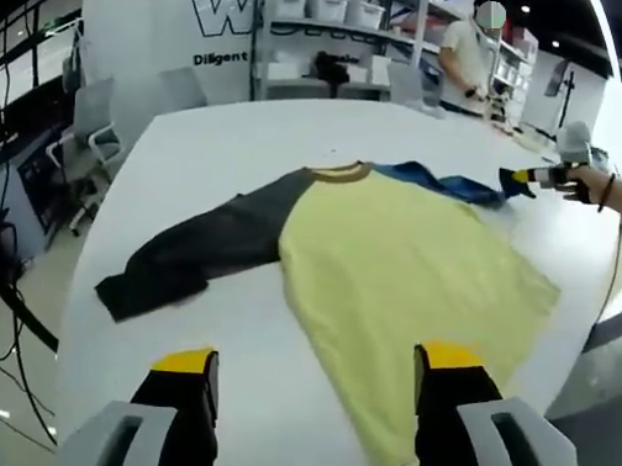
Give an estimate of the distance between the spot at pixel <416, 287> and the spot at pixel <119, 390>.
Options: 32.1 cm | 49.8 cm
32.1 cm

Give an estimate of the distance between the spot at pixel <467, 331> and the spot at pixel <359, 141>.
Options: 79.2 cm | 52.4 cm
52.4 cm

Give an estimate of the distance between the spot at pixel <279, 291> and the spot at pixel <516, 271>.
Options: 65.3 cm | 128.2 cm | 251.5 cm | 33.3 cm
33.3 cm

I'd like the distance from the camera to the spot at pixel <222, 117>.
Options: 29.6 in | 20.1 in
29.6 in

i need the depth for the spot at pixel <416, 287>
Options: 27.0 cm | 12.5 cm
27.0 cm

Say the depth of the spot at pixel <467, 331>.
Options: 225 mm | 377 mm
225 mm

